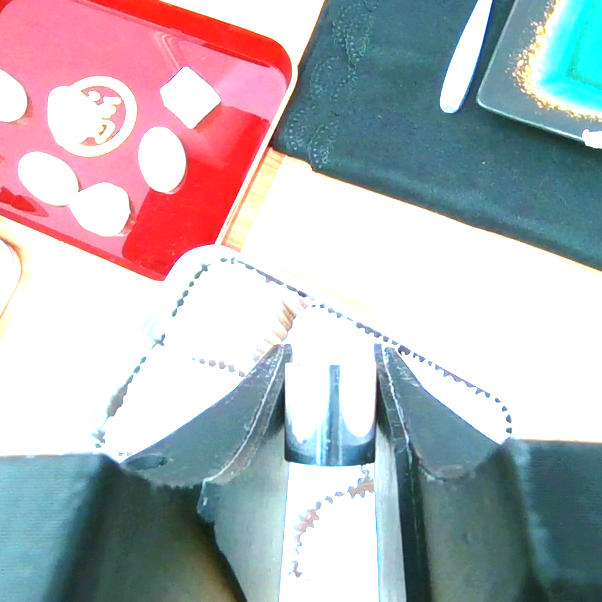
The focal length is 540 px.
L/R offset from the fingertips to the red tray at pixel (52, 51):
18.3 centimeters to the left.
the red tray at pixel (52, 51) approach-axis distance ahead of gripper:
26.9 centimeters.
